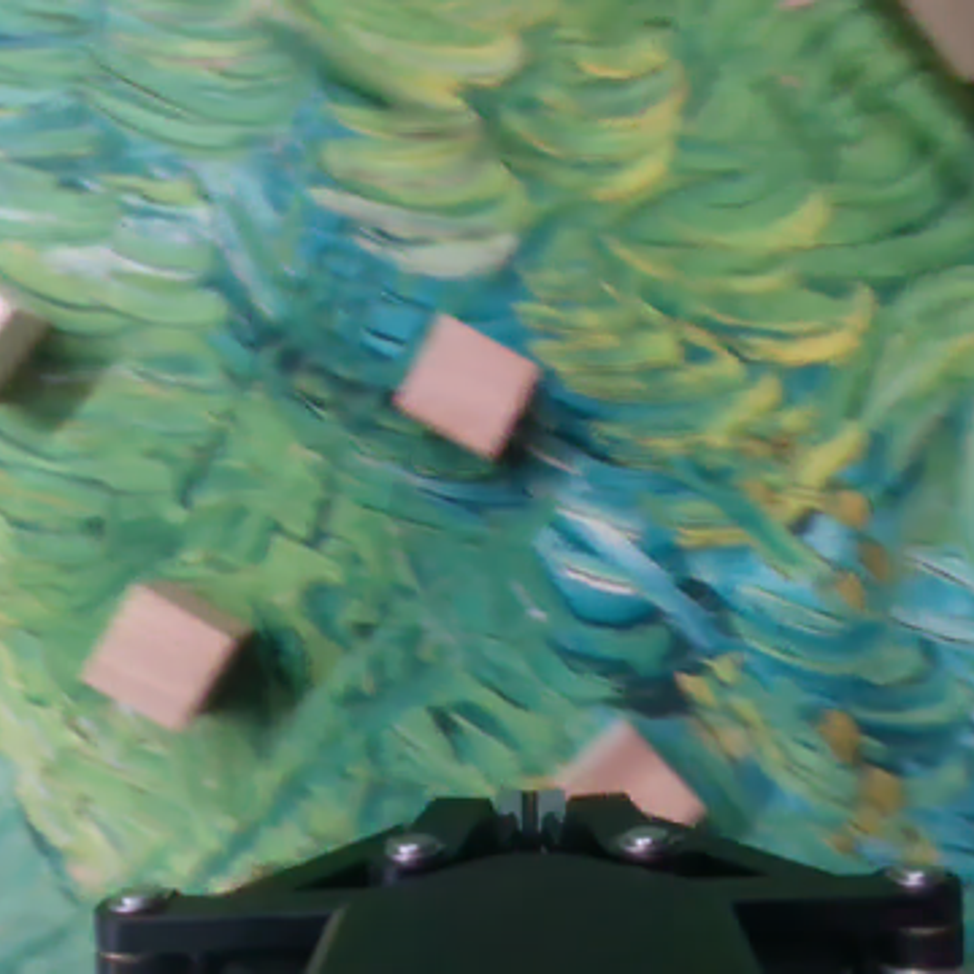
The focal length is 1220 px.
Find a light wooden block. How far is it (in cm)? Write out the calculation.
Pixel: (169, 645)
Edges: (133, 708), (195, 600)
Size in the image = sqrt((195 - 133)^2 + (708 - 600)^2) = 125 px
True size ≈ 3.3 cm
Distance from the camera = focal length * true size / size in the image = 1220 * 3.3 / 125 = 32.2 cm
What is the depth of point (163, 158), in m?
0.367
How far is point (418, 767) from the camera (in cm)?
36.3
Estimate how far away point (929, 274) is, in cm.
37.4
